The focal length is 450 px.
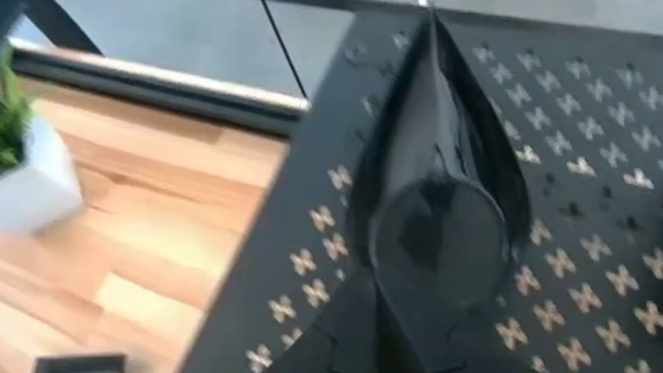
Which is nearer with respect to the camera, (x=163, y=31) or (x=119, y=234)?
(x=119, y=234)

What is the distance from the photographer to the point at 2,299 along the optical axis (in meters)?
0.316

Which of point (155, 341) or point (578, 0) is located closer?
point (155, 341)

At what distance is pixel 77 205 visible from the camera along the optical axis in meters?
0.338

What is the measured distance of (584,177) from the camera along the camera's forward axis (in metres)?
0.138

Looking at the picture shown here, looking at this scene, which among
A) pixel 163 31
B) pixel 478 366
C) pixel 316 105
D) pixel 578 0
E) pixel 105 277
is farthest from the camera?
pixel 163 31

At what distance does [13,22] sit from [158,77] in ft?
0.617

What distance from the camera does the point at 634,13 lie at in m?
1.377

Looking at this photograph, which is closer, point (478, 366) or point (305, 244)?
point (478, 366)

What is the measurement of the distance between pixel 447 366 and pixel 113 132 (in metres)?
0.375

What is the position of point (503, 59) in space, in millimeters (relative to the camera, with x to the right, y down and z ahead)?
(62, -46, 165)

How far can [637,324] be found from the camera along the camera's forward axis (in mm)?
116

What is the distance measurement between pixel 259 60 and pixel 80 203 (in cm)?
134.0

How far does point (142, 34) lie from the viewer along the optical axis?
1.804 metres

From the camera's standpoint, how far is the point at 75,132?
38.1cm

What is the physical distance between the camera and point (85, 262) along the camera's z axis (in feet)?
1.045

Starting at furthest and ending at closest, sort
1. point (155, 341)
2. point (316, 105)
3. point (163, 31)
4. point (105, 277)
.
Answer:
point (163, 31) → point (105, 277) → point (155, 341) → point (316, 105)

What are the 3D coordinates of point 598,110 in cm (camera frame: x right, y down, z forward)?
(8.7, -2.5, 14.8)

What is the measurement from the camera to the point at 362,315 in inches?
3.01

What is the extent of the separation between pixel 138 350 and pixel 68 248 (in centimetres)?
10.3

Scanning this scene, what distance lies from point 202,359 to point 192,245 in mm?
185

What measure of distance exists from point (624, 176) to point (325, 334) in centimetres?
11.5

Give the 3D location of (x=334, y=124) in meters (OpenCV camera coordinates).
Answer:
(0.001, -0.022, 0.165)
